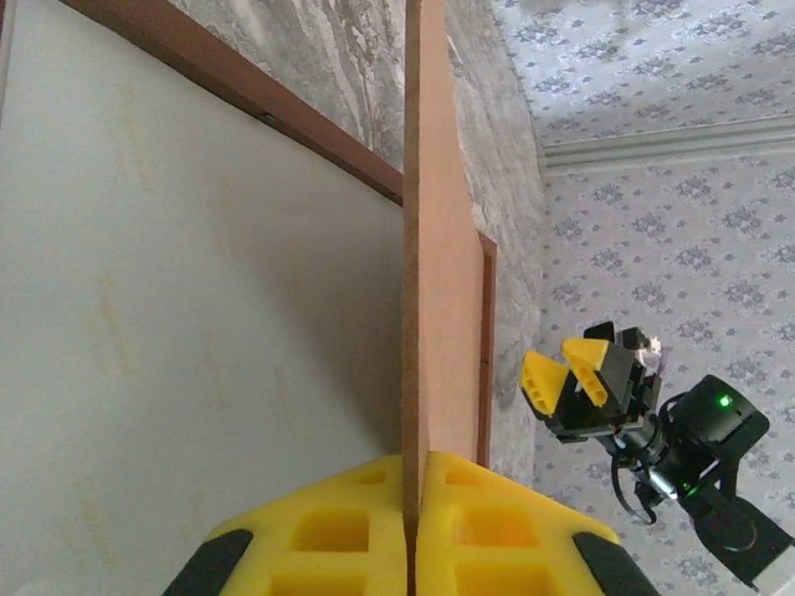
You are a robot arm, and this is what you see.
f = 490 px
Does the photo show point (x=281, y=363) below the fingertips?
No.
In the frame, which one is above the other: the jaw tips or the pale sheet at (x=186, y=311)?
The pale sheet at (x=186, y=311).
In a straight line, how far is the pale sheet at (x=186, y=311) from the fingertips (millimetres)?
119 mm.
